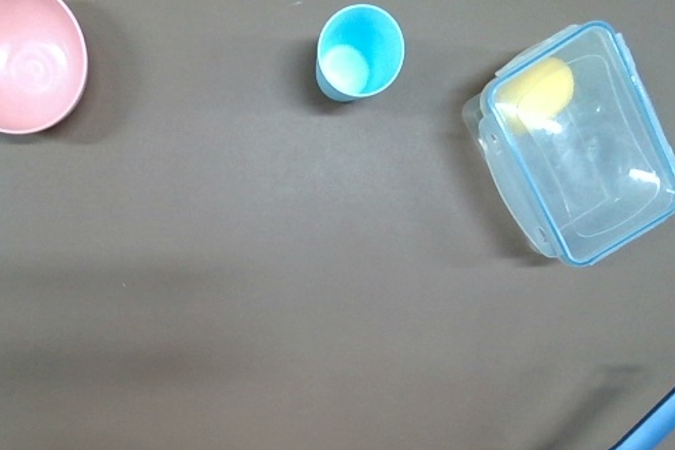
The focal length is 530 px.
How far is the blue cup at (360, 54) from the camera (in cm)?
49.6
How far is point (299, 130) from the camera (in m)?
0.552
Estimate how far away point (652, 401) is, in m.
0.626
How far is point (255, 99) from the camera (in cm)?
54.4
